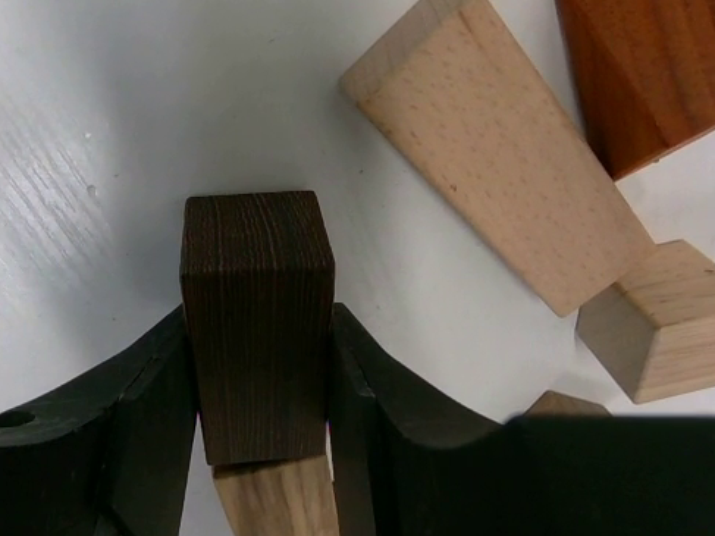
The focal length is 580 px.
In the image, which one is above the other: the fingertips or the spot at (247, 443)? The fingertips
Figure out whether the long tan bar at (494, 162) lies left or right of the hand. Right
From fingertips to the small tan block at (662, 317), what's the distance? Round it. 0.10 meters
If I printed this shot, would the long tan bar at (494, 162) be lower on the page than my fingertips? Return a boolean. False
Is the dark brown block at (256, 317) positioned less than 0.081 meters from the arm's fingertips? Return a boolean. True
